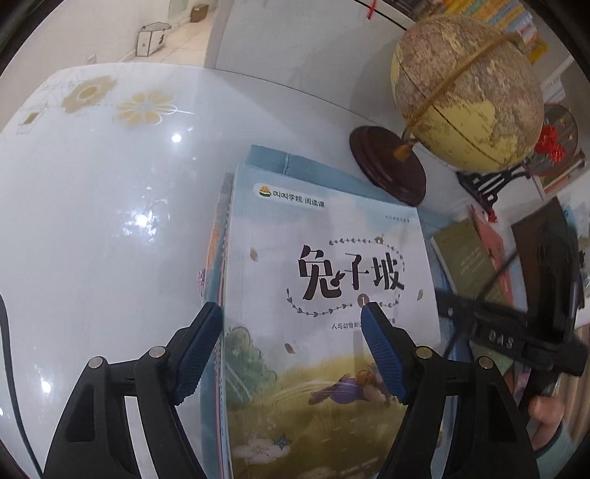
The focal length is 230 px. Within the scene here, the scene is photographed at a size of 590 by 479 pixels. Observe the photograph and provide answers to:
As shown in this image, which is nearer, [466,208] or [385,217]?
[385,217]

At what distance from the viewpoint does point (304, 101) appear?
290 mm

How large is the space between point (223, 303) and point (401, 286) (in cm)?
12.6

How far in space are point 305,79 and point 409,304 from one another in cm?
31.6

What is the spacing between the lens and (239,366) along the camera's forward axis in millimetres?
101

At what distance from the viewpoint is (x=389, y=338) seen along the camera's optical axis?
0.266ft

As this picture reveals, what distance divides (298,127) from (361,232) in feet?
0.543

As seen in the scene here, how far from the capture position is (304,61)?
0.254 meters

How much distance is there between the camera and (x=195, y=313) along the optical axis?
0.139 meters

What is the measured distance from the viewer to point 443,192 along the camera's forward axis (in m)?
0.348

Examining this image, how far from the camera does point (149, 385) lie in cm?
5.1

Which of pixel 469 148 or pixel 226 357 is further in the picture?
pixel 469 148

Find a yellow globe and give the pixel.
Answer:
(467,90)

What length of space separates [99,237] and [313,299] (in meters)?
0.162

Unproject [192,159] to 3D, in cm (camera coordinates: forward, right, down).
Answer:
(18.7, -9.2, -7.2)

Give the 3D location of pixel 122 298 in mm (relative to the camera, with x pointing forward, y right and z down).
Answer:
(123, -117, 40)

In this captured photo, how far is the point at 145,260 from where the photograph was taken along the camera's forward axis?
140 millimetres

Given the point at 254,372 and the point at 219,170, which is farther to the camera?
the point at 219,170
